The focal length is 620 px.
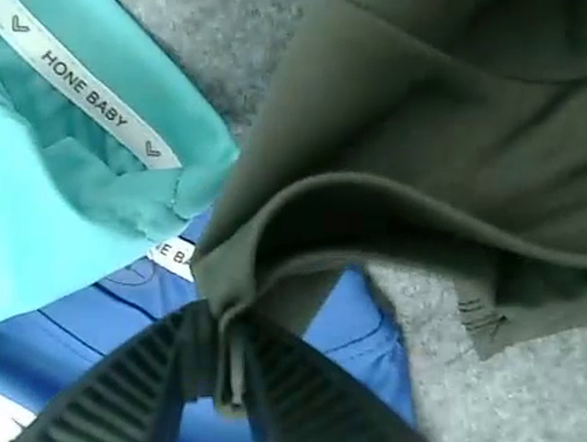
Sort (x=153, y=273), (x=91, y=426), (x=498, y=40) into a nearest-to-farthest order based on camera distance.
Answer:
(x=91, y=426) < (x=498, y=40) < (x=153, y=273)

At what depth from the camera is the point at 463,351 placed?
0.192 metres

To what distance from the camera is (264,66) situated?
0.555 feet

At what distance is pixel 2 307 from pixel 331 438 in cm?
11.4

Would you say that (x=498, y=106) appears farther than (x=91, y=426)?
Yes

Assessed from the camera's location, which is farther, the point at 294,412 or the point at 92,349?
the point at 92,349

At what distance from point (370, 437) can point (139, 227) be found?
0.087m

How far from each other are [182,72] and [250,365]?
0.294 ft

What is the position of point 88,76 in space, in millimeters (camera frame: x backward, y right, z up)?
(-164, -55, 39)

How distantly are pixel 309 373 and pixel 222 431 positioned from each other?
10.0 centimetres

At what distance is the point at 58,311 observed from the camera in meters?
0.189

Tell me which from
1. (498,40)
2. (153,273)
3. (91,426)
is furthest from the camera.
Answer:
(153,273)

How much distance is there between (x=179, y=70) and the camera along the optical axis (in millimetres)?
167

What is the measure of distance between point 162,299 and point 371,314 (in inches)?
2.46

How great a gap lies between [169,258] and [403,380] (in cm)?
7.8

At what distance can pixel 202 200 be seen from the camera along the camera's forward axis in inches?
6.35

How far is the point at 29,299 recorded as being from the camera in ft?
0.539

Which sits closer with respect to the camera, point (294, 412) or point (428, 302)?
point (294, 412)

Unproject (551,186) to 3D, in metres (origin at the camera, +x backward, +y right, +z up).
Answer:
(-0.163, 0.066, 0.009)

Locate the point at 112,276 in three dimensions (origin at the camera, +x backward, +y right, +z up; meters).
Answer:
(-0.185, -0.055, -0.017)

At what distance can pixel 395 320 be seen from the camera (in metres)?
0.189

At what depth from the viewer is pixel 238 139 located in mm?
174

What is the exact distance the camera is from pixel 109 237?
153mm
